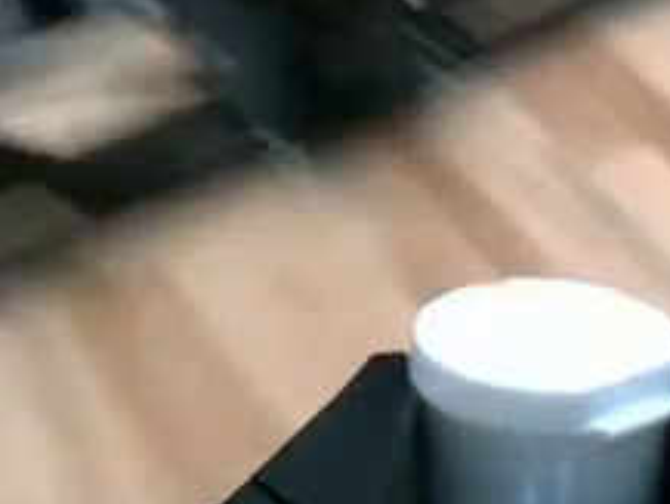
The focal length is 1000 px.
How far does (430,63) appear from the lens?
2.051 ft

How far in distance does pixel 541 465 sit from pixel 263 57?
1.765 feet

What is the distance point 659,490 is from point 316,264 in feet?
1.543

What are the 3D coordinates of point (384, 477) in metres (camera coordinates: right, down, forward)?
(0.004, 0.017, 0.076)

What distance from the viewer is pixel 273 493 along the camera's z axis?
75 mm

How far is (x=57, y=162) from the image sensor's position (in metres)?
0.558

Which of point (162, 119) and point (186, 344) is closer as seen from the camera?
point (186, 344)

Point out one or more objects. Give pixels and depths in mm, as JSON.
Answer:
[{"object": "white cap", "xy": [541, 415], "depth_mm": 87}]

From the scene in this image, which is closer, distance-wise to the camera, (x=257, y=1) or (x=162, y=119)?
(x=257, y=1)

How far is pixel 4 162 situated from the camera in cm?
53.7

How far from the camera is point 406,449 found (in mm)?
83

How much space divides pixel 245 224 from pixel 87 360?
4.55 inches

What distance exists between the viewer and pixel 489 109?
619mm

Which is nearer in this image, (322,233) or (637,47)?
(322,233)

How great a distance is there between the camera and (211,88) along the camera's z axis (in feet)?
2.127

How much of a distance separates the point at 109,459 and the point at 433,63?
30.4 cm

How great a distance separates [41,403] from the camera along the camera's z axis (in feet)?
1.725

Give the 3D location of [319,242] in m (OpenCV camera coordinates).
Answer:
(-0.007, -0.005, 0.569)
